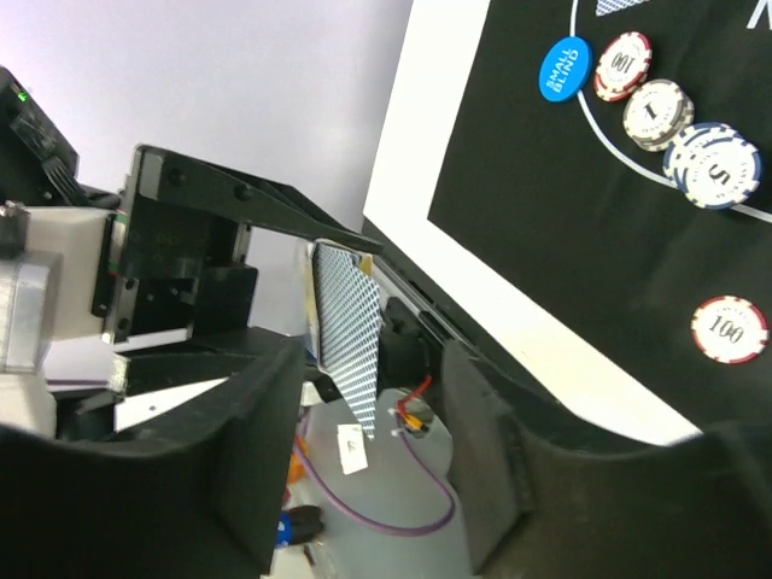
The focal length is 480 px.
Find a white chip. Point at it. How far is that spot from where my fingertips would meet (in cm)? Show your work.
Where the fingertips would meet: at (374, 347), depth ≈ 14.9 cm
White chip: at (730, 332), depth ≈ 27.8 cm
Ahead = object depth − fingertip depth = 27.8 − 14.9 = 12.9 cm
Right of the fingertips ≈ 20.8 cm
Down from the fingertips ≈ 0.8 cm
Total distance = √(ahead² + right² + down²) = √(12.9² + 20.8² + 0.8²) = 24.5 cm
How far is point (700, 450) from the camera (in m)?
0.036
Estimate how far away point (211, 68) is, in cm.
59.1
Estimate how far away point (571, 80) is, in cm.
38.0
